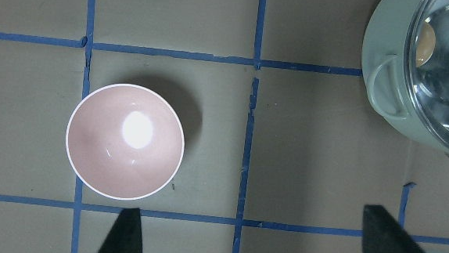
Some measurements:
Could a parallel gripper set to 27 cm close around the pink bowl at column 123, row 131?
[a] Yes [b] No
[a]
